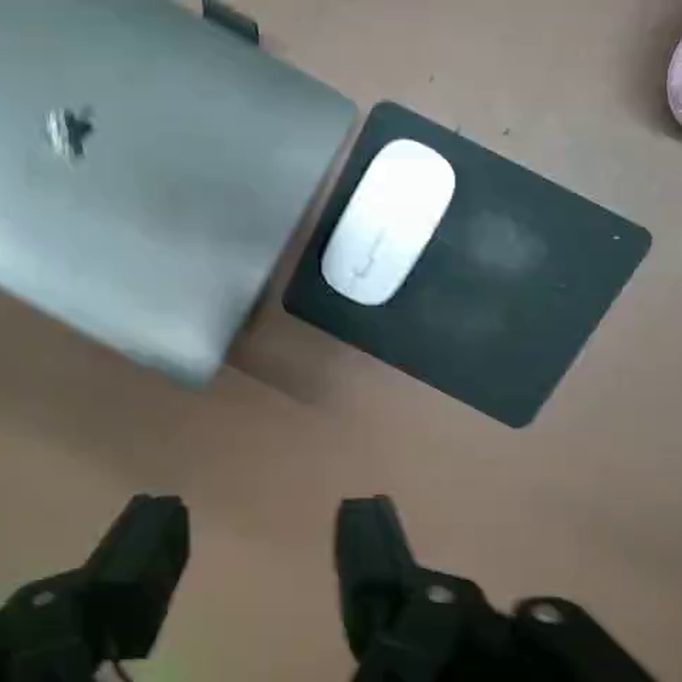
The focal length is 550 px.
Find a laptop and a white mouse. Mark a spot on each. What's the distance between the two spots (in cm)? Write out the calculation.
Laptop: at (108, 157), depth ≈ 34.1 cm
White mouse: at (398, 205), depth ≈ 36.0 cm
Difference in the image plane ≈ 18.6 cm
Depth difference = 36.0 − 34.1 = 1.9 cm
Straight-line distance = √(difference in the image plane² + depth difference²) = √(18.6² + 1.9²) = 18.7 cm
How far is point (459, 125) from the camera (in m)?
0.365
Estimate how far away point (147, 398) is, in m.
0.456
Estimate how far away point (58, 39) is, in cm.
34.2
